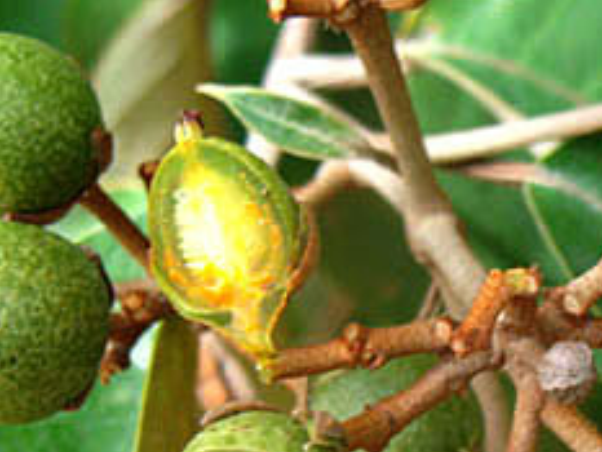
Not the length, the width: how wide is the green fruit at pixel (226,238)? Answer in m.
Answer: approximately 0.012 metres
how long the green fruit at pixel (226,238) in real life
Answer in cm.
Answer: approximately 1.8 centimetres
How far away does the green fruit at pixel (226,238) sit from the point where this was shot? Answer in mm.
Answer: approximately 159 millimetres
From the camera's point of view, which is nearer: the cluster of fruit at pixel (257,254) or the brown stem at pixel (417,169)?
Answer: the cluster of fruit
